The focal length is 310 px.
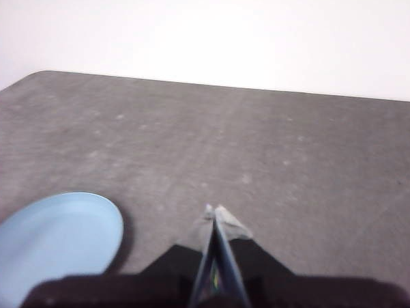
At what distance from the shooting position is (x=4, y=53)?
1024 mm

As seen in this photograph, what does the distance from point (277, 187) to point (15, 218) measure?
1.378ft

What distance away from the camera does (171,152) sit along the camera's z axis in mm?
619

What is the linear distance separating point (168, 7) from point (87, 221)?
535mm

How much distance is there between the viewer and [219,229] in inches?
4.23

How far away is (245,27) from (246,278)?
2.379 ft

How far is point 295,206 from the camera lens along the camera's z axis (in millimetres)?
483

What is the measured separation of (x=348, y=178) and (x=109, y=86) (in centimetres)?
66.6

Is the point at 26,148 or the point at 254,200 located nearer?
the point at 254,200

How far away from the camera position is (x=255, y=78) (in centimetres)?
78.7

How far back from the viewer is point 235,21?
0.716 metres

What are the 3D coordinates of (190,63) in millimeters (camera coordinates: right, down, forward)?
(-38, -241, 822)

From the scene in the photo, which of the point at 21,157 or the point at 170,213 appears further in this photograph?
the point at 21,157

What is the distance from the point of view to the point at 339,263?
1.325 feet

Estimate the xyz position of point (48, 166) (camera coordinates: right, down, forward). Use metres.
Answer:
(-0.305, 0.025, 0.615)

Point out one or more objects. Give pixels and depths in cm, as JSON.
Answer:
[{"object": "plate", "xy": [56, 242], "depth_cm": 46.4}, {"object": "counter", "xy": [298, 164], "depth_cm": 55.8}]

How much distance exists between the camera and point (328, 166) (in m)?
0.549

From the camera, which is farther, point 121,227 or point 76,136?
point 76,136
